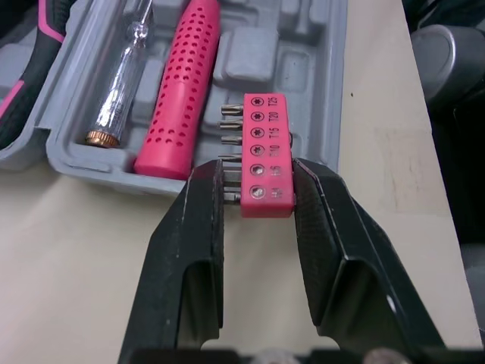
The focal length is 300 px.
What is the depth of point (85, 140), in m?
0.127
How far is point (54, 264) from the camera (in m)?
0.123
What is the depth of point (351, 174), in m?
0.135
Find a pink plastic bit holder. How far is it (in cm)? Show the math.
Location: (265, 156)
Edges: (242, 155), (291, 155)
Size in pixels = 291 - 242 = 49 px
True size ≈ 1.7 cm
Depth = focal length · true size / size in pixels = 300 · 1.7 / 49 = 10.4 cm
